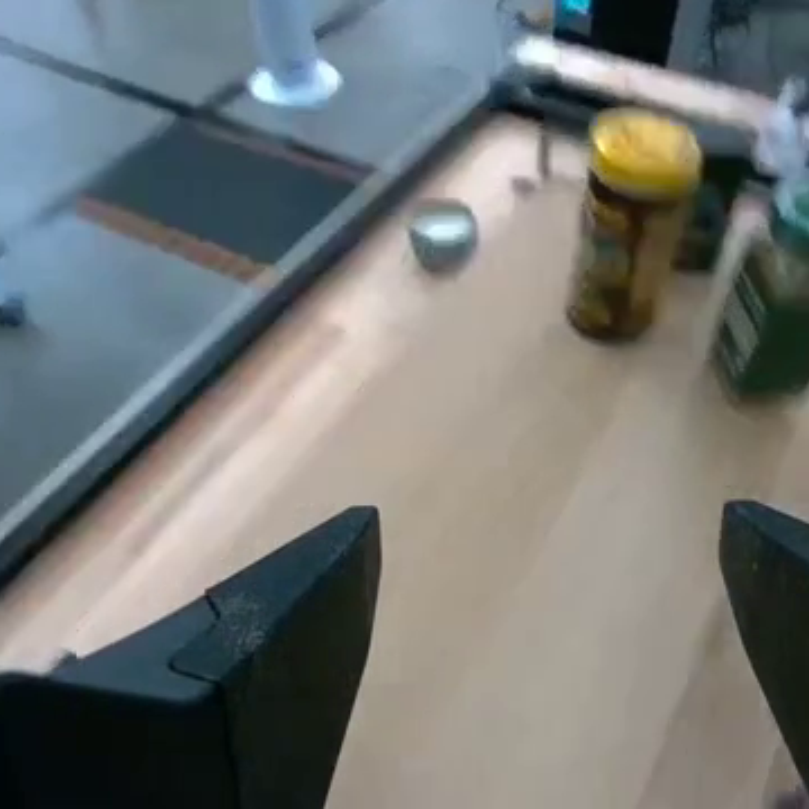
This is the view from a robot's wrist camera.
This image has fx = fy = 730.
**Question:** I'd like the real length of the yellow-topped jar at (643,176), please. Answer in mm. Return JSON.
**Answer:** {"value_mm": 109}

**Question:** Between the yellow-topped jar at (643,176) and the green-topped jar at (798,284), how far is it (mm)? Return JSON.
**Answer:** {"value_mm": 81}

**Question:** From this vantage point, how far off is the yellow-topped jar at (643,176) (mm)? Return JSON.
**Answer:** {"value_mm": 311}

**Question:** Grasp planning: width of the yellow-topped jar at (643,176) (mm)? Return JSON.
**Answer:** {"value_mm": 45}

